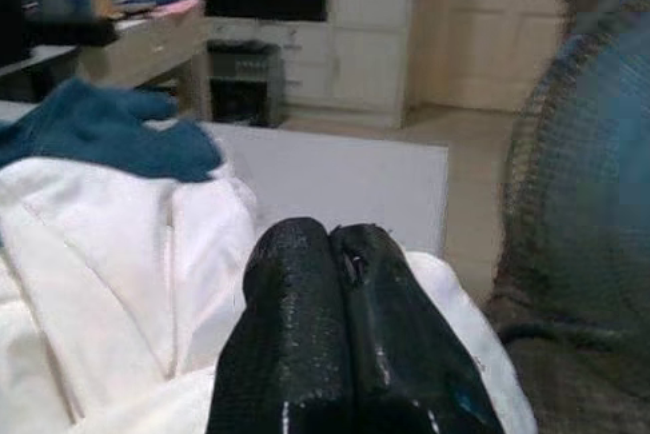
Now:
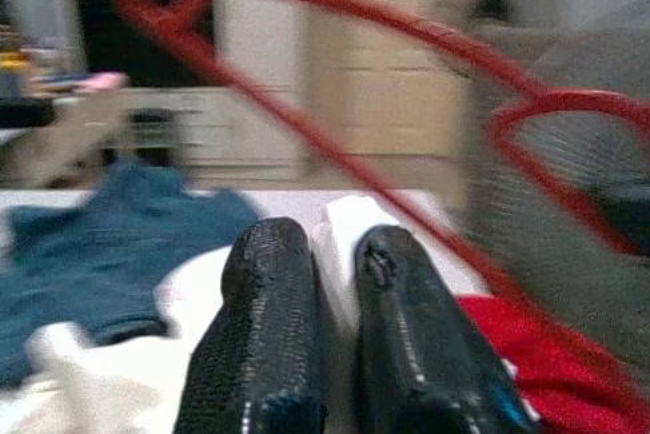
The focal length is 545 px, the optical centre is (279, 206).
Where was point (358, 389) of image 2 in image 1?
on the gripper
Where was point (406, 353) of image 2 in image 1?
on the gripper
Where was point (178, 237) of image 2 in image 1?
hidden
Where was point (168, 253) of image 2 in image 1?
hidden
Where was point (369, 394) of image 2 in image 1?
on the gripper
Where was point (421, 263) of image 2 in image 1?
on the gripper
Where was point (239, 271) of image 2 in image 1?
on the gripper
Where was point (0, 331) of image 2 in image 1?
out of view
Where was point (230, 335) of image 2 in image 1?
on the gripper
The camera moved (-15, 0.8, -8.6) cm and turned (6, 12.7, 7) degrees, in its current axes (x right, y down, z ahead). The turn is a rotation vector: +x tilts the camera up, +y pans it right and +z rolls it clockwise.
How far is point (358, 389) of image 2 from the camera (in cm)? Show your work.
Same point in image 1: it moves with the camera, so can't triangulate
Depth by eye ≈ 7.6 cm
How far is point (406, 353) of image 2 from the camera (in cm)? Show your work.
Same point in image 1: it moves with the camera, so can't triangulate
Depth by eye ≈ 6.3 cm
